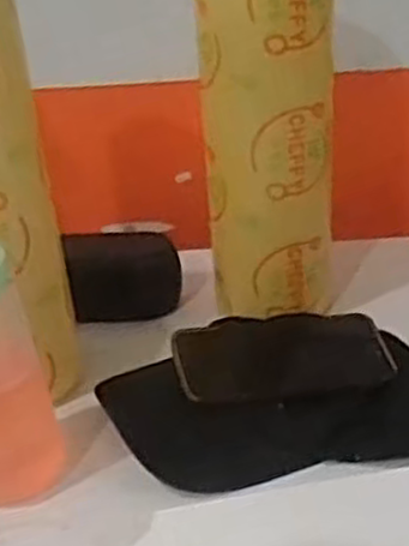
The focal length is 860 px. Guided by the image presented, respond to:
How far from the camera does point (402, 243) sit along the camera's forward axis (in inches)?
32.38

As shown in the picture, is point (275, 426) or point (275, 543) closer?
point (275, 543)

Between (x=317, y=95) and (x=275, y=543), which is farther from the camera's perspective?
(x=317, y=95)

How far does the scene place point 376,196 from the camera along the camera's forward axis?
3.133 ft

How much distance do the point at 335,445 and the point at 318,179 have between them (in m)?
0.216

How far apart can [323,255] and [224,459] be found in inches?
8.41

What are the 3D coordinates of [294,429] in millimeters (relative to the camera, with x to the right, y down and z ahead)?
(61, 107, 579)

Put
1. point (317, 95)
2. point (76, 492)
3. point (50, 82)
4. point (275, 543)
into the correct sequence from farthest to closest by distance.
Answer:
point (50, 82)
point (317, 95)
point (76, 492)
point (275, 543)

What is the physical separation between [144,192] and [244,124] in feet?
0.865

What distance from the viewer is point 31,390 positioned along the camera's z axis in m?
0.557

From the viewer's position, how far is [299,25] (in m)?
0.599

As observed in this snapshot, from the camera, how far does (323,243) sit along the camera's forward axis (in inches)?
27.51

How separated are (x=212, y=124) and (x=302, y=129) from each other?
0.068 meters

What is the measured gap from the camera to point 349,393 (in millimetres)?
584

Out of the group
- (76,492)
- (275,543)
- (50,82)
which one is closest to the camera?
(275,543)

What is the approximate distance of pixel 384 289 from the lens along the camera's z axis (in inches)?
30.07

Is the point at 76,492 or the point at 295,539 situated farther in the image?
the point at 76,492

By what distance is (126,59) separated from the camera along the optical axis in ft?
2.574

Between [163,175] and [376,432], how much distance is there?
15.80 inches

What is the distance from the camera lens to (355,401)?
0.582m

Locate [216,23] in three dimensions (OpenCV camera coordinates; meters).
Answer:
(0.009, -0.173, 0.614)

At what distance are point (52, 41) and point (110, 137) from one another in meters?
0.107

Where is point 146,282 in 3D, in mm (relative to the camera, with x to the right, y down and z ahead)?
(-47, 8, 719)
